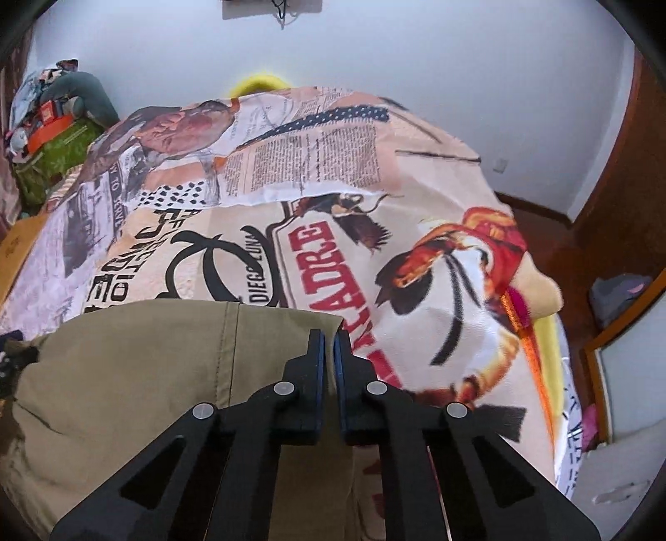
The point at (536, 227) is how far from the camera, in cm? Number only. 120.8
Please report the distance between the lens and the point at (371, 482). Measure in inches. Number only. 4.1
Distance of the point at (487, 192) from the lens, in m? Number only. 0.232
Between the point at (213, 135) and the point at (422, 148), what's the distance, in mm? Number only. 299
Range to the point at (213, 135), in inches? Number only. 12.8
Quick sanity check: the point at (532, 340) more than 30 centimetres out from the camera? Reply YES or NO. NO
